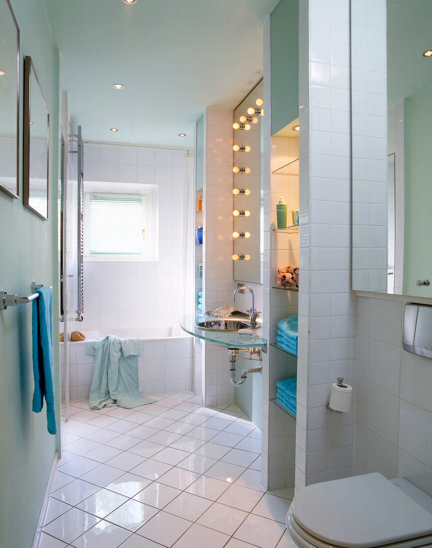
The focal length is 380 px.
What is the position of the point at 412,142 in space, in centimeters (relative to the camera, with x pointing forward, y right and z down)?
(136, 70, -47)

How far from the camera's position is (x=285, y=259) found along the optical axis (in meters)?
2.10

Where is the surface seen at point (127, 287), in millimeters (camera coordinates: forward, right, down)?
(4273, -992, 148)

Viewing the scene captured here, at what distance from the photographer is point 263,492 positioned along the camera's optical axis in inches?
82.0

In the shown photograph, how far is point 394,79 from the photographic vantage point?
1438 mm

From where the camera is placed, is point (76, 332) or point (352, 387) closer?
point (352, 387)

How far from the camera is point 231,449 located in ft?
8.48

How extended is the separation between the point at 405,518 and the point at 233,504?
3.63 feet

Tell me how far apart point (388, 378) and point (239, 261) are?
1.77 meters

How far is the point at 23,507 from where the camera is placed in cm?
142

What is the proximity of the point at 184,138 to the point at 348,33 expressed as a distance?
2.53m

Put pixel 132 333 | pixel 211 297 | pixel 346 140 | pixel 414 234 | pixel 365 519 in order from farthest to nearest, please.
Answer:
pixel 132 333, pixel 211 297, pixel 346 140, pixel 414 234, pixel 365 519

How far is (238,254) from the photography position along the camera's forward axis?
3148 mm

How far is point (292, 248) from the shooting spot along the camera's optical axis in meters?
2.11

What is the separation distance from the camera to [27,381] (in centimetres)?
148

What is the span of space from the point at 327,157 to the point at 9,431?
5.11 ft

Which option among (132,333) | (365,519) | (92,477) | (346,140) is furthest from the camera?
(132,333)

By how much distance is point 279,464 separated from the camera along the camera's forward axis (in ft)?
6.91

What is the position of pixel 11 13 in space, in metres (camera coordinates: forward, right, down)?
(1.17, -0.62, -0.80)

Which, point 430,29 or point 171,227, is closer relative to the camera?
point 430,29

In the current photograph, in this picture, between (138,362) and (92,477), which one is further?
(138,362)

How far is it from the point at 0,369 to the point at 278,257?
1424mm

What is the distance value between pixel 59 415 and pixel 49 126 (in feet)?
5.58
